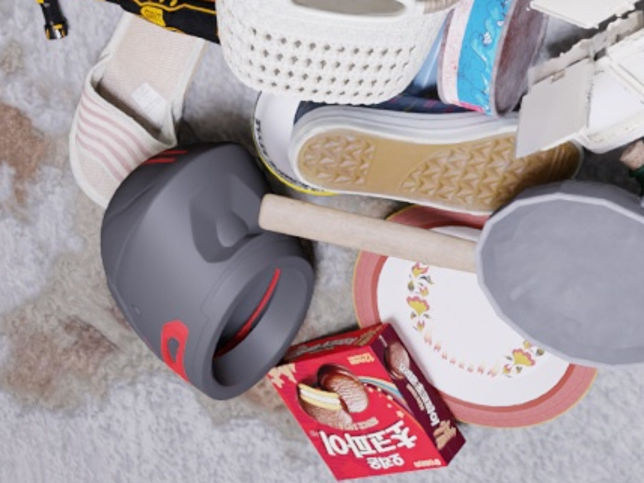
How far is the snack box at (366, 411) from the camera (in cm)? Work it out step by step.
Opposite edges: (320, 336), (412, 471)
Real size across the view ≈ 15.1 cm
Size in pixels = √((412 − 320)² + (471 − 336)²) = 163 px
Focal length ≈ 1380 px
Distance from the camera = focal length × real size / size in pixels = 1380 × 15.1 / 163 = 127.8 cm
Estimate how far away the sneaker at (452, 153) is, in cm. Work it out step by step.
Opposite edges: (288, 141), (577, 169)
Real size across the view ≈ 22.9 cm
Size in pixels = √((577 − 288)² + (169 − 141)²) = 290 px
Distance from the camera = focal length × real size / size in pixels = 1380 × 22.9 / 290 = 109.0 cm
